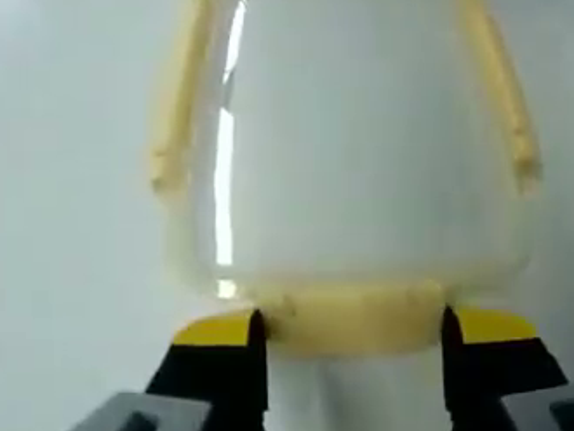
### What depth does the camera see pixel <446, 181> at? A rough figure will do.
134 mm

### Camera-to-pixel <162, 211> range? A rough figure will do.
152 mm

### the camera and pixel <237, 308> less than 200 mm apart?
Yes

### How far off is pixel <555, 26> from whoever took this picture? A rough figure will do.
142 mm

### Could you check which is nearer to the camera, pixel <385, 209> or pixel <136, 26>?
Pixel <385, 209>

### Tell me how far into the scene pixel <507, 40> sits, measured from the camera. A rough figure will do.
144 mm

### Distance between pixel <446, 181> and pixel <555, 26> please
A rough figure will do.
122 mm

### How far is pixel <237, 308> away from pixel <507, 40>? A rough figure will do.
177 mm

